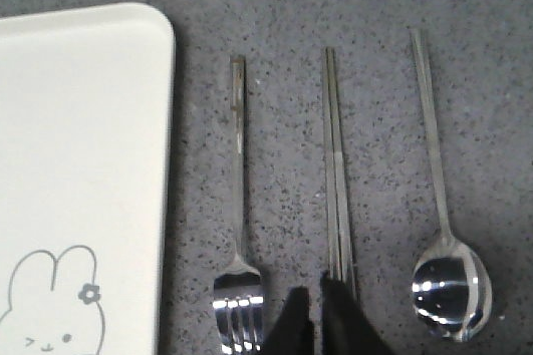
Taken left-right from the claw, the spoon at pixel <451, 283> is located six centimetres right.
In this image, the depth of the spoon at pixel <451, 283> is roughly twenty-four centimetres.
